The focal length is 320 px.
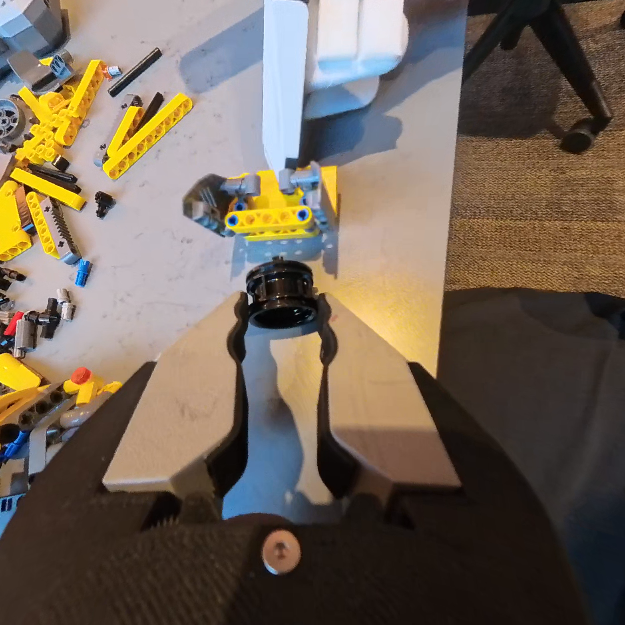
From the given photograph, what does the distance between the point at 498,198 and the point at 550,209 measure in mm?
118

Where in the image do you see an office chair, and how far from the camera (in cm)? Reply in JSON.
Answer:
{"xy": [565, 48], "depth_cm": 78.8}

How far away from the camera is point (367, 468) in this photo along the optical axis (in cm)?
6.5

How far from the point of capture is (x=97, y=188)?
20.4 centimetres

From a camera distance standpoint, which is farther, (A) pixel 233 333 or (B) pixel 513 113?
(B) pixel 513 113

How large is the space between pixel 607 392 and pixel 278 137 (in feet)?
0.822

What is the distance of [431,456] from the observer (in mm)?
69

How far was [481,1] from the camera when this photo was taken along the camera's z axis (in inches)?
34.27

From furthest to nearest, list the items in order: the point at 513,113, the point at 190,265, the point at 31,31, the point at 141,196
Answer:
the point at 513,113 > the point at 31,31 > the point at 141,196 > the point at 190,265

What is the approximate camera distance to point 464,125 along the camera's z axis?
95.9 centimetres

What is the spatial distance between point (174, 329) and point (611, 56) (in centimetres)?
132.5

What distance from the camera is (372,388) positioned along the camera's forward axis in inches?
3.37

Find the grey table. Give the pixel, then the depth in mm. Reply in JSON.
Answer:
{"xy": [379, 259], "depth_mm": 158}

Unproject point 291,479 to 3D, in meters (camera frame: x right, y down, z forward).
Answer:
(-0.010, 0.073, 0.134)

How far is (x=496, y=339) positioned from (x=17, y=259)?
34.4cm

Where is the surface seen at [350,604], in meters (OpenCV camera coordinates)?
(0.005, 0.041, 0.043)

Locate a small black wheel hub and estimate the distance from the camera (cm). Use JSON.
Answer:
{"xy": [280, 295], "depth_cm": 12.8}

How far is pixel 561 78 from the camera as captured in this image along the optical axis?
0.951 m

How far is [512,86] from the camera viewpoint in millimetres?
966
